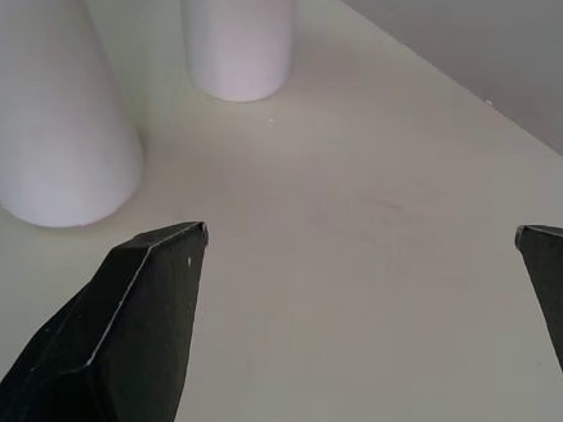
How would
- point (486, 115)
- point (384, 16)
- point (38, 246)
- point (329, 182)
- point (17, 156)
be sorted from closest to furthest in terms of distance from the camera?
point (17, 156), point (38, 246), point (329, 182), point (486, 115), point (384, 16)

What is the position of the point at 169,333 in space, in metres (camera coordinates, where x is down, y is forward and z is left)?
(0.019, 0.083, 0.018)

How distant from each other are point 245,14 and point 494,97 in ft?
0.716

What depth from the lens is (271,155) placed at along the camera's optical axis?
0.340 meters

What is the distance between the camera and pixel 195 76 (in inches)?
14.32

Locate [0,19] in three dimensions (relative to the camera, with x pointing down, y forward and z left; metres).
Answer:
(-0.074, 0.200, 0.107)

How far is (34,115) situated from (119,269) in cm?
18.9

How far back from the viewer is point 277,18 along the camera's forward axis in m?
0.321

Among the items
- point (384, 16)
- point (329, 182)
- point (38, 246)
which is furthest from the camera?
point (384, 16)

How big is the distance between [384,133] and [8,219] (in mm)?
243

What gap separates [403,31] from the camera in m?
0.442

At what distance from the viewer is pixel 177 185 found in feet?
1.041

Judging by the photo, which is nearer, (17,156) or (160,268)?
(160,268)

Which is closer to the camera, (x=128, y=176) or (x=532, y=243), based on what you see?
(x=532, y=243)

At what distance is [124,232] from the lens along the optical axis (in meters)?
0.296

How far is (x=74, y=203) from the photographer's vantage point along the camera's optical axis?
28.1 centimetres

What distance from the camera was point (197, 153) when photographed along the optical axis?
1.095ft

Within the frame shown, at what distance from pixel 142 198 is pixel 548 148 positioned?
292 millimetres

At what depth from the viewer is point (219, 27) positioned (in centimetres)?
32.1

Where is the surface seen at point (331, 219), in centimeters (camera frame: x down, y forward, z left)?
(0.5, 31.3, -3.1)

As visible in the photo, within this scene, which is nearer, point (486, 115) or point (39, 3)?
point (39, 3)

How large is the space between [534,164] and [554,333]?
30.7 cm

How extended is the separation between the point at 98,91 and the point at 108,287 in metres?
0.199
